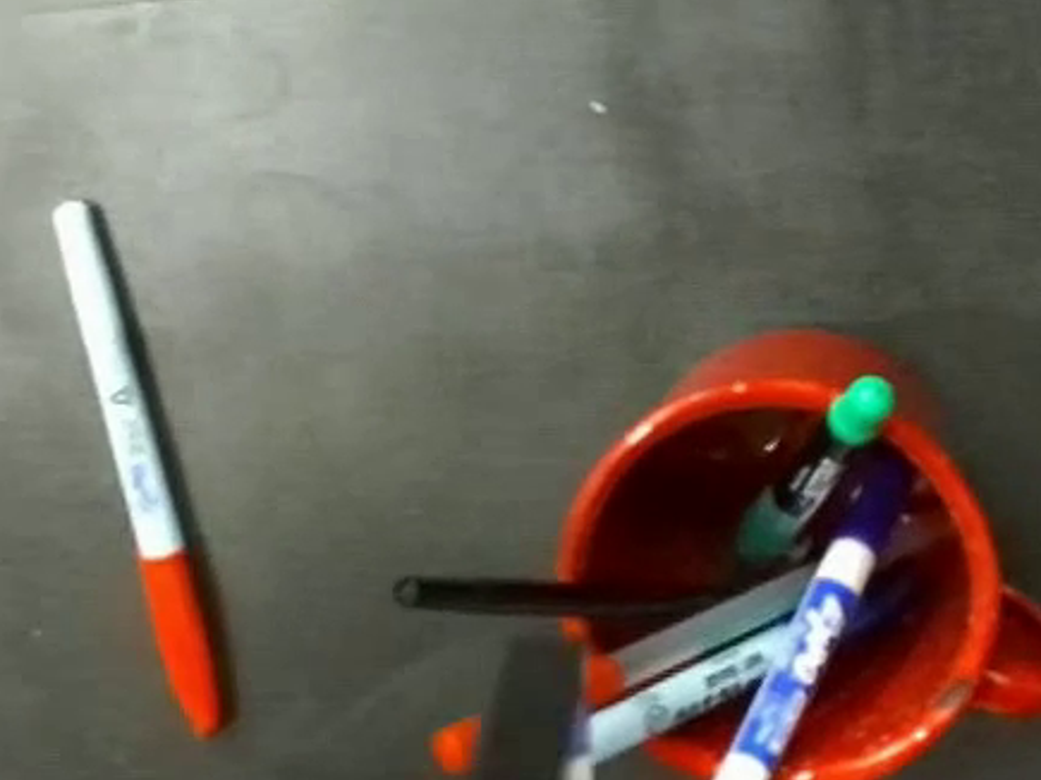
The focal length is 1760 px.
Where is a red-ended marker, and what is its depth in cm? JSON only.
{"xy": [84, 250], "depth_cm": 44.0}
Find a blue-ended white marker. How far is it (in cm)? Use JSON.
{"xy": [743, 776], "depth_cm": 36.4}
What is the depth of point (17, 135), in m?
0.439
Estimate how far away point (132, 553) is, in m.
0.468
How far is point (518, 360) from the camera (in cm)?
43.9
